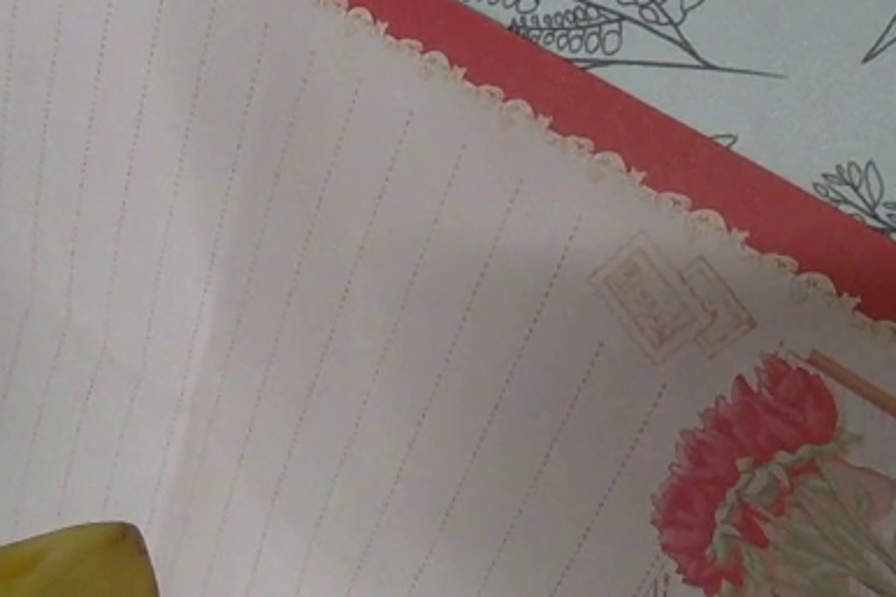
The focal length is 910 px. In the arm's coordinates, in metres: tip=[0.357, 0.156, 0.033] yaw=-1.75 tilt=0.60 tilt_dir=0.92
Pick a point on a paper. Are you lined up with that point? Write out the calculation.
Paper: at (511, 472)
Going straight down, the gripper lands at: (644, 482)
Offset right in the picture ≈ -0.020 m
Offset up in the picture ≈ -0.003 m
Picture right, in the arm's axes = (cos(yaw), sin(yaw)) = (cos(-1.75), sin(-1.75)) = (-0.178, -0.984)
Picture up, in the arm's axes = (-sin(yaw), cos(yaw)) = (0.984, -0.178)
Move = offset right × picture right + offset up × picture up = -0.020 × (-0.178, -0.984) + (-0.003) × (0.984, -0.178) = (0.001, 0.020) m
Goal = tip + move = (0.357, 0.156) + (0.001, 0.020) = (0.358, 0.176) m
Distance to move = √(0.001² + 0.020²) = 0.02002 m
Lined up (within 0.02 m)? 0.02002 ≥ 0.02, so no
